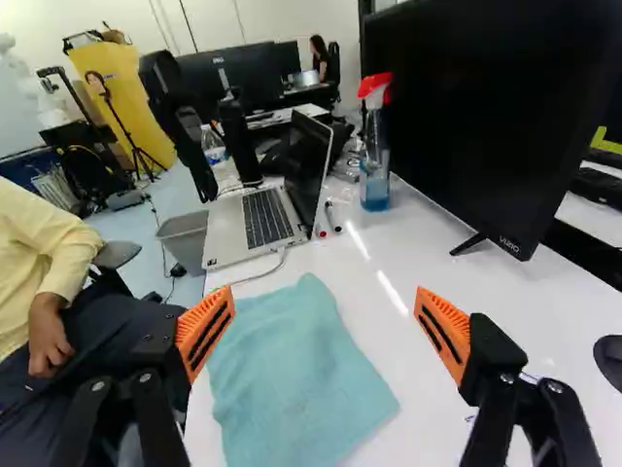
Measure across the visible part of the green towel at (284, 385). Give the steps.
Physical size ≈ 17.3 cm
Edges: (221, 425), (354, 343)
Apparent size = √((354 − 221)² + (425 − 343)²) = 156 px
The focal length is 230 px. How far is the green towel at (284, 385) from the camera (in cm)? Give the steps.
Distance = focal length × physical size ÷ apparent size = 230 × 17.3 ÷ 156 = 25.5 cm
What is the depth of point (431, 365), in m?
0.281
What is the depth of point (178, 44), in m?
3.973
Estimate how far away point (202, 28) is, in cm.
401.3
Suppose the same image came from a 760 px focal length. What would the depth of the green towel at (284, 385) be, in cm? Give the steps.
Distance = focal length × physical size ÷ apparent size = 760 × 17.3 ÷ 156 = 84.3 cm
